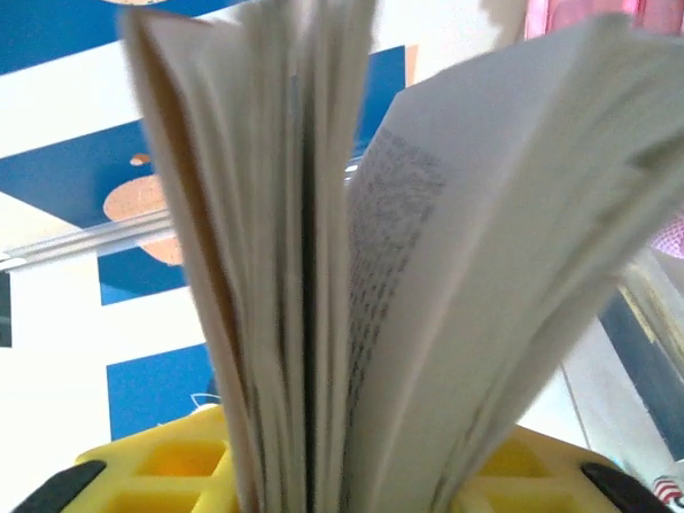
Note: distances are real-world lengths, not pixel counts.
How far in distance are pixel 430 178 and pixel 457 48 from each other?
56.9 cm

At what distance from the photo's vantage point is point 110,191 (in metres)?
0.719

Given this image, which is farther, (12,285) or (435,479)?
(12,285)

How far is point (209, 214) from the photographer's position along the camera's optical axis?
0.179 feet

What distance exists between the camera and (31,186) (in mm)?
664

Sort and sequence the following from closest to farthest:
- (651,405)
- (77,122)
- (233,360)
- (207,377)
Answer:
(233,360), (651,405), (77,122), (207,377)

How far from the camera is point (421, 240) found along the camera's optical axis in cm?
6.4

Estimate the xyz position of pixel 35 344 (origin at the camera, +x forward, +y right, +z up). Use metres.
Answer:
(0.825, -0.572, -0.165)

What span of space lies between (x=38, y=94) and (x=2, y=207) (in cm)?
30.8

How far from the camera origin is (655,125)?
5.6cm

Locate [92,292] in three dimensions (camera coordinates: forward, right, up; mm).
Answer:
(837, -470, -67)

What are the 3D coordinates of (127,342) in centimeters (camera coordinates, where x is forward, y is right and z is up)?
(80.2, -38.5, -15.5)

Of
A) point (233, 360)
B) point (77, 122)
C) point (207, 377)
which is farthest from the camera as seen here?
point (207, 377)

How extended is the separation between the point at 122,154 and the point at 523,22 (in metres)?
0.553

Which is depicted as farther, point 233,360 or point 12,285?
point 12,285

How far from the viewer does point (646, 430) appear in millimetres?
444

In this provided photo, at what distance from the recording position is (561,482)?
0.196ft

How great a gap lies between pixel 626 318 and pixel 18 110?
688 millimetres

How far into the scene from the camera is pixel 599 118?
0.177 ft

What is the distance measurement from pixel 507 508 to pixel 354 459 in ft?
0.069

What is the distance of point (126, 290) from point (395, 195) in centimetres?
85.9

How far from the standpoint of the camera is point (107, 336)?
0.812m

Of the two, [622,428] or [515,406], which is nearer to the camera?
[515,406]
